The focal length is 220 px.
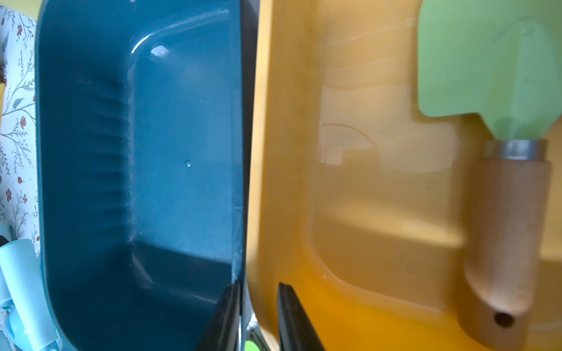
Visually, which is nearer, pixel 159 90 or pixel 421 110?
pixel 421 110

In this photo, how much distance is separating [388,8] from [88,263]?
10.66 inches

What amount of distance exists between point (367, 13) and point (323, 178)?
0.313 ft

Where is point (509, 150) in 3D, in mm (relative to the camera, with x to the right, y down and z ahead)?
(96, -10, 102)

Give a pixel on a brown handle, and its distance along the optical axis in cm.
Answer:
(505, 217), 10.2 cm

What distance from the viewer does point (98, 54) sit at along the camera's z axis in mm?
166

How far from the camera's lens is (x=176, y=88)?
0.581 ft

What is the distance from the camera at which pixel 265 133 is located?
0.087 metres

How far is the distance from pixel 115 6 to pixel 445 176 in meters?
0.243

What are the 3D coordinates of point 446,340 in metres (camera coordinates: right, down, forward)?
(0.083, 0.078, 0.120)

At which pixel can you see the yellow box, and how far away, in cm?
[364, 183], 13.9 cm

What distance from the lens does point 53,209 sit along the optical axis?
145mm

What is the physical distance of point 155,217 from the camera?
18.9 centimetres

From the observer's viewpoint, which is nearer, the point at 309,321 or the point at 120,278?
the point at 309,321

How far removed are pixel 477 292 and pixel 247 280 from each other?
107mm

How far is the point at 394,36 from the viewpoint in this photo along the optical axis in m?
0.131

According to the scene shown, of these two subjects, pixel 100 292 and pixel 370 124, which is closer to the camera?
pixel 370 124

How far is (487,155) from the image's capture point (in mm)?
109

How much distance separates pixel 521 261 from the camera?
10.2 cm
